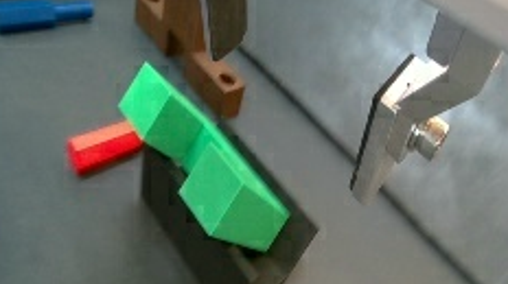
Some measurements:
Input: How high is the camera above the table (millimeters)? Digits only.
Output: 216
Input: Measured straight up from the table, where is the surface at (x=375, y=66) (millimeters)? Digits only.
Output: 69
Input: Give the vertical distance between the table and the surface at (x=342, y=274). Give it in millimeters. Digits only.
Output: 0
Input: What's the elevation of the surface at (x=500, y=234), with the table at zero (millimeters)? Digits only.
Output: 38
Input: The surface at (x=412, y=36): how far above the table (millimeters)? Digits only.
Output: 105
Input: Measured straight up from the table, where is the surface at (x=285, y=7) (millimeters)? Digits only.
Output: 58
